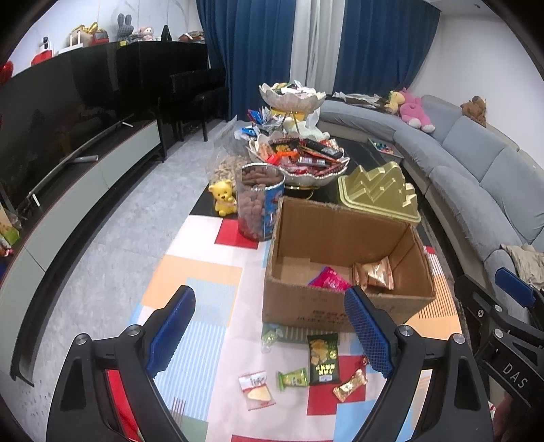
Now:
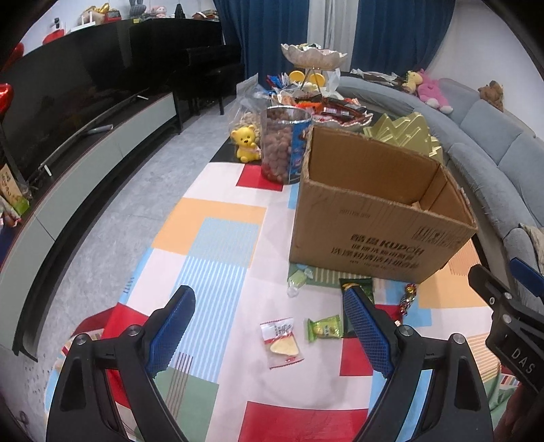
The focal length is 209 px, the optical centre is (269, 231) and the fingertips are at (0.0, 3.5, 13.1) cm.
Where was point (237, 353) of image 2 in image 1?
[221, 399]
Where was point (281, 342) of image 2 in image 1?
[256, 391]
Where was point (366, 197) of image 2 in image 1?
[321, 290]
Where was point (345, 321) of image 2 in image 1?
[311, 372]
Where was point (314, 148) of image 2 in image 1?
[284, 221]
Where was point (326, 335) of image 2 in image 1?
[294, 385]
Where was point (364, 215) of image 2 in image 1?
[321, 300]
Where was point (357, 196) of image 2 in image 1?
[314, 289]
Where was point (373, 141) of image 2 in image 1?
[341, 211]
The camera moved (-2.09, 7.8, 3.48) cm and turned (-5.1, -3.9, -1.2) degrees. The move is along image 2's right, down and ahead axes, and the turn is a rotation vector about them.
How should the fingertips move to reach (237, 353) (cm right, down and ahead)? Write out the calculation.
Same point in image 1: (221, 399)
Lens distortion: too large to triangulate
Estimated depth ≈ 22.4 cm
Right of the camera ≈ -4.0 cm
Down from the camera ≈ 15.1 cm
From the fingertips = (right, down, depth) - fingertips = (-4.0, 15.1, 22.4) - (0.0, 3.5, 13.1) = (-4.0, 11.6, 9.3) cm
Would closing now pinch that exact spot? no
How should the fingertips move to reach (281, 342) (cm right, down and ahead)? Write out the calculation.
Same point in image 1: (256, 391)
Lens distortion: too large to triangulate
Estimated depth ≈ 22.5 cm
Right of the camera ≈ 1.5 cm
Down from the camera ≈ 13.3 cm
From the fingertips = (right, down, depth) - fingertips = (1.5, 13.3, 22.5) - (0.0, 3.5, 13.1) = (1.5, 9.8, 9.4) cm
Would closing now pinch that exact spot? no
